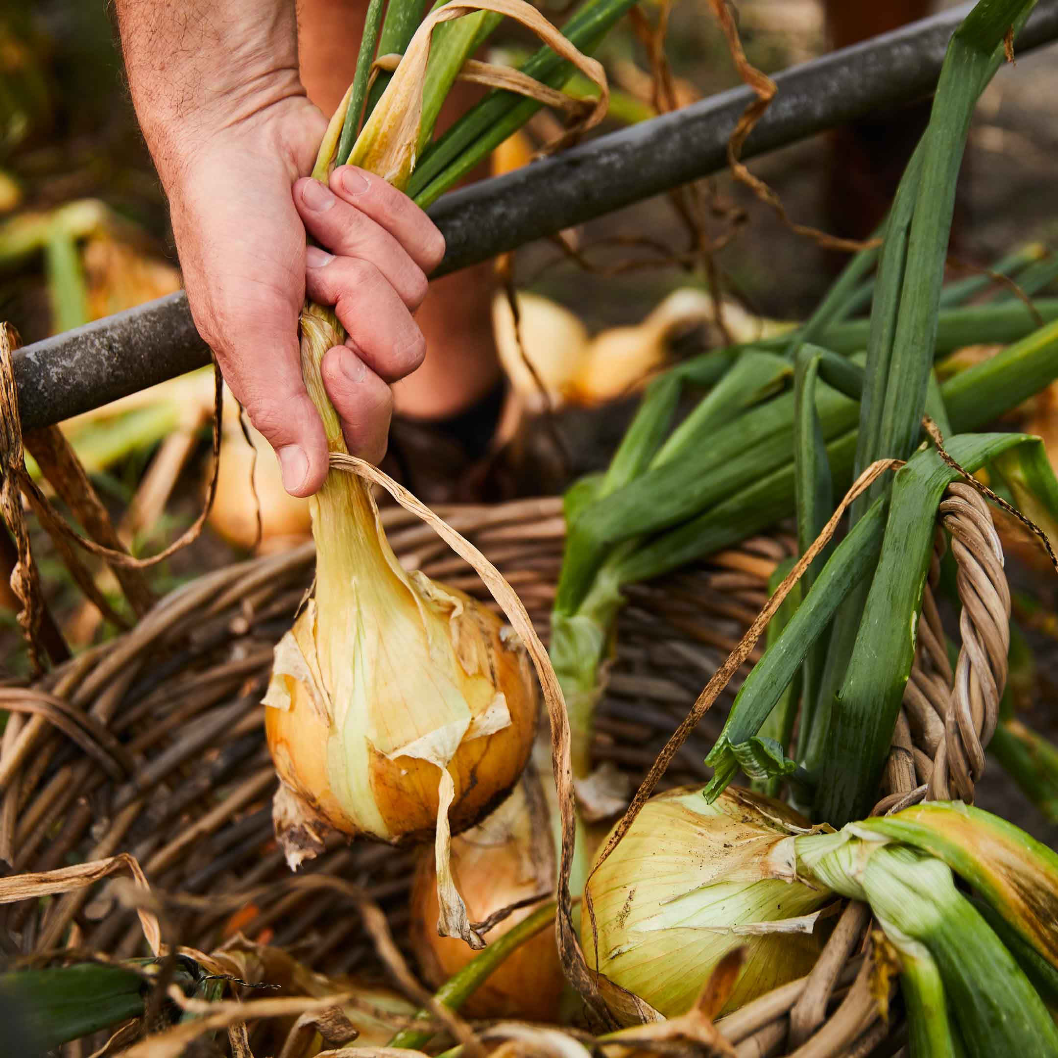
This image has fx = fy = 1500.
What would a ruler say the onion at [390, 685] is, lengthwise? 20.0cm
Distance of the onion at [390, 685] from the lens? 46.7cm
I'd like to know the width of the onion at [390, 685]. 8.2cm
